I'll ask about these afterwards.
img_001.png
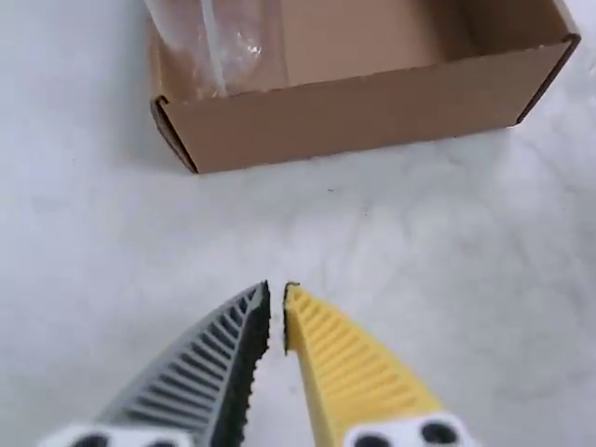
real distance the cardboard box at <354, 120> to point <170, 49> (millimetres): 73
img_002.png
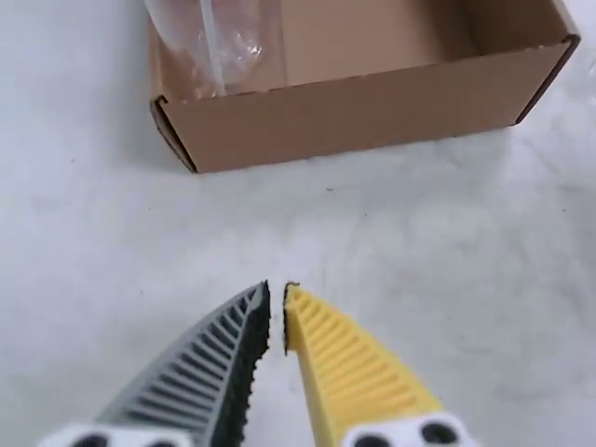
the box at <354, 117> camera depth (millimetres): 166
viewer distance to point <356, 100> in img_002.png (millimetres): 157
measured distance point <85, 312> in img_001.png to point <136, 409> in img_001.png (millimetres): 103
